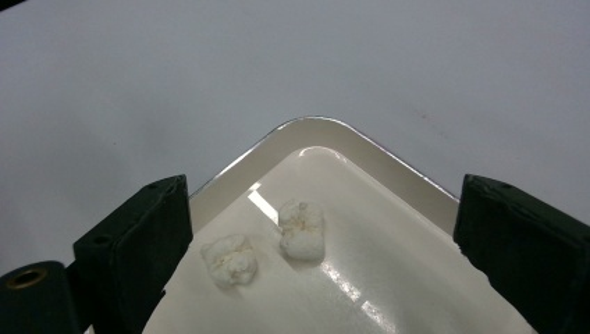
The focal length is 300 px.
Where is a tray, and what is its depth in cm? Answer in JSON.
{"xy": [394, 281], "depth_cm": 13.1}
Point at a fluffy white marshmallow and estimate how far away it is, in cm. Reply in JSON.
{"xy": [228, 253], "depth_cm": 13.4}
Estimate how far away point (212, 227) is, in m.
0.154
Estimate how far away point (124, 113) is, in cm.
20.9
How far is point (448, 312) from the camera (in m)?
0.123
